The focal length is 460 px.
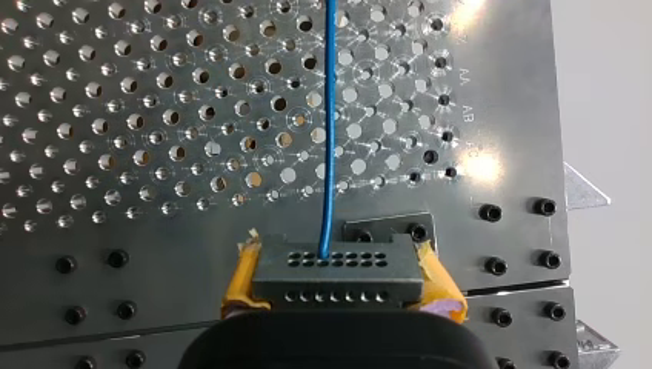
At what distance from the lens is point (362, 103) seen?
0.835ft

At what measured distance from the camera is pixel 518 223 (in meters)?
0.260

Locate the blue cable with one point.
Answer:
(329, 116)

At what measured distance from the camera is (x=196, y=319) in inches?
10.56

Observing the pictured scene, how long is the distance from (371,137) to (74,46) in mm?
170

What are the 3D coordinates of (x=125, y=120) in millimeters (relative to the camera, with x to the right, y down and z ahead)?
(-112, -43, 258)

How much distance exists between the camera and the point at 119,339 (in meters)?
0.270

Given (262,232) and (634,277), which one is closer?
(262,232)

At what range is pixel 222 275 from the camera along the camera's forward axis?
265 millimetres

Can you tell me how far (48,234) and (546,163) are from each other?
0.927 ft

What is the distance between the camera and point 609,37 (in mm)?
265

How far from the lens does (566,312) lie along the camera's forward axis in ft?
0.862

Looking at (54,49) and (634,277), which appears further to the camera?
(634,277)

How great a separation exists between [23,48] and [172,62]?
0.271 feet

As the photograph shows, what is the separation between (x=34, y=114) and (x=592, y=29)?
0.318 m

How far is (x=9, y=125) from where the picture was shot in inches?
10.20

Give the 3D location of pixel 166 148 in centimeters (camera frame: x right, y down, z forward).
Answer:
(-9.0, -2.7, 25.9)

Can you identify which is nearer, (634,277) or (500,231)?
(500,231)

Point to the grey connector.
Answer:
(339,269)
